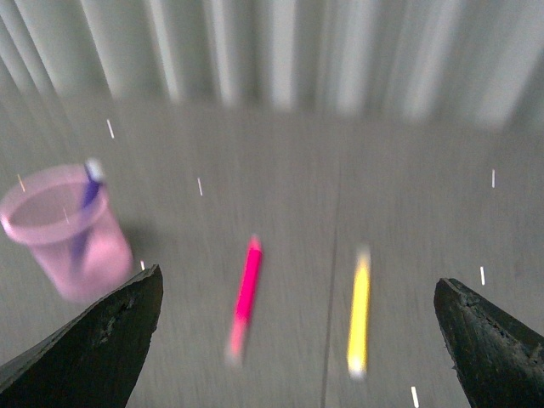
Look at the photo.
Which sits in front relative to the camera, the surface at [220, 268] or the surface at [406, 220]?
The surface at [220, 268]
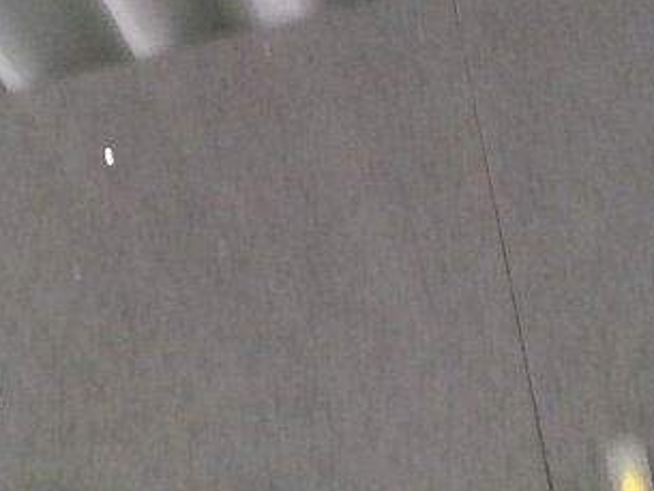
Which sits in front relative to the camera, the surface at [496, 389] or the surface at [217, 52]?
The surface at [496, 389]
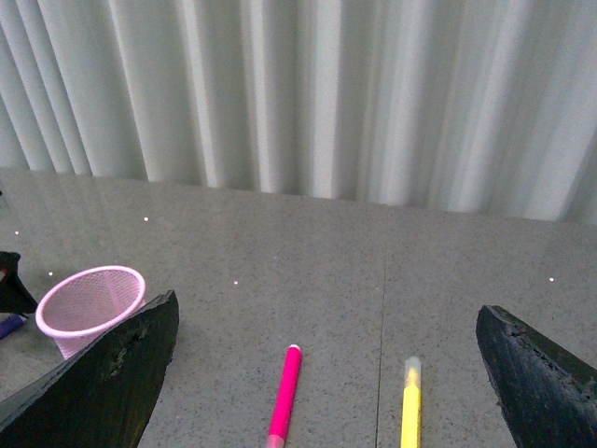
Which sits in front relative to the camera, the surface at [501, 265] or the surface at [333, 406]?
The surface at [333, 406]
